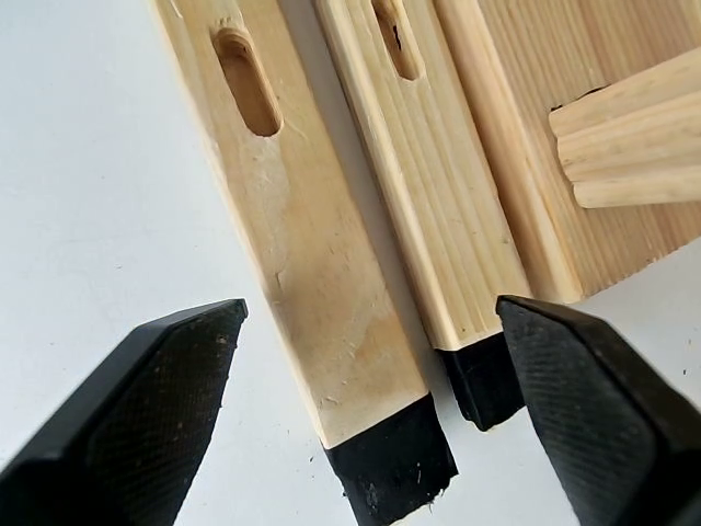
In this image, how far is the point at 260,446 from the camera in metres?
0.108

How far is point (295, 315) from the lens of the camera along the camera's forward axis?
0.325ft

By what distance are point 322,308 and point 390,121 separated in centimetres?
6.6

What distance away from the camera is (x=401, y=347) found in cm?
10.8

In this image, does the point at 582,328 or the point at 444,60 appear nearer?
the point at 582,328

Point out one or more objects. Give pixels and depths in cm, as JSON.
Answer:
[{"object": "outer leg", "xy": [290, 241], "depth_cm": 10.0}, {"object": "inner leg", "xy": [438, 218], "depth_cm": 11.4}]

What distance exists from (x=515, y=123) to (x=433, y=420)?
0.108 metres

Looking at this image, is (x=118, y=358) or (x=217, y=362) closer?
(x=118, y=358)

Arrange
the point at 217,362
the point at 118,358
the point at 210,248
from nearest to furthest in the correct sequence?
the point at 118,358 < the point at 217,362 < the point at 210,248

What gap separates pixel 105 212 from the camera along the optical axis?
0.102 meters

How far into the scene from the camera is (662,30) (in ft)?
0.478

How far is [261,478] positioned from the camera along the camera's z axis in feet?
0.352

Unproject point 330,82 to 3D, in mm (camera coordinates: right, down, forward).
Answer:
(-11, -74, 122)

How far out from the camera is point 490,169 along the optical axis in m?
0.129

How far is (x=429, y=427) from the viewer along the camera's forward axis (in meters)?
0.113

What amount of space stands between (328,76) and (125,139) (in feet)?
0.235

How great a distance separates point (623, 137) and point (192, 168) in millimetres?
134

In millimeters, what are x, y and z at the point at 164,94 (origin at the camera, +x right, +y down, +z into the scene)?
(-65, -63, 110)
